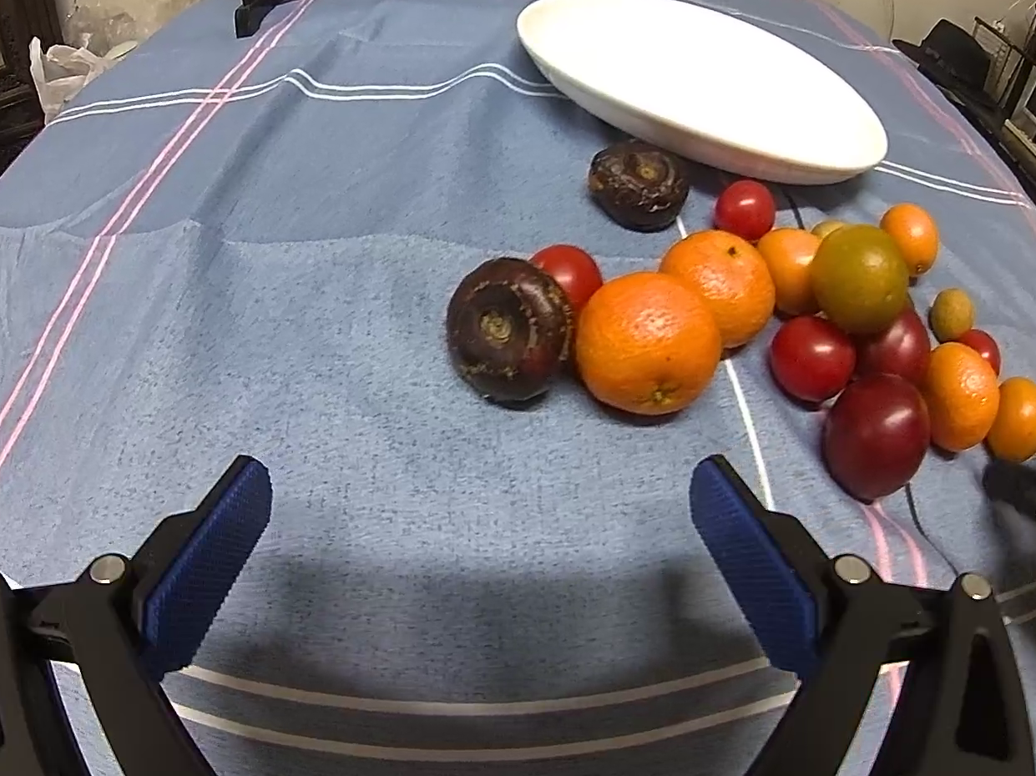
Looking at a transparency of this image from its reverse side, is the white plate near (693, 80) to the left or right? left
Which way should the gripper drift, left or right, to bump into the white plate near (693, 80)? right
